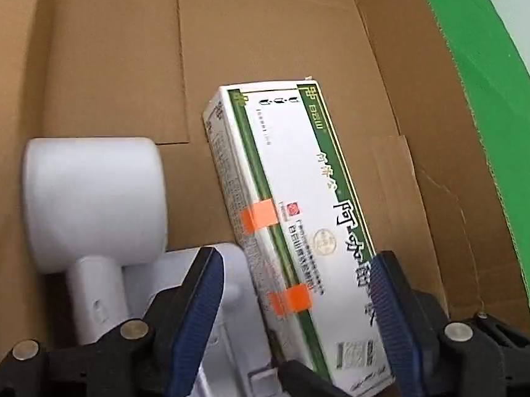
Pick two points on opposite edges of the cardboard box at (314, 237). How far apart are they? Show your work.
Actual size ≈ 7.2 cm
Edges: (248, 260), (364, 220)
Size in the image = √((364 - 248)² + (260 - 220)²) = 123 px
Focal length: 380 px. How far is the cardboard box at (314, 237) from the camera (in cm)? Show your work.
Depth = focal length · actual size / size in the image = 380 · 7.2 / 123 = 22.2 cm
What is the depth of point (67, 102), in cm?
20.7
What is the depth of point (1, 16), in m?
0.137
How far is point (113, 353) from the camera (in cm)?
6.9
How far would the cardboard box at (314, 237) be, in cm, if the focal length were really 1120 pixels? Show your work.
Depth = focal length · actual size / size in the image = 1120 · 7.2 / 123 = 65.6 cm
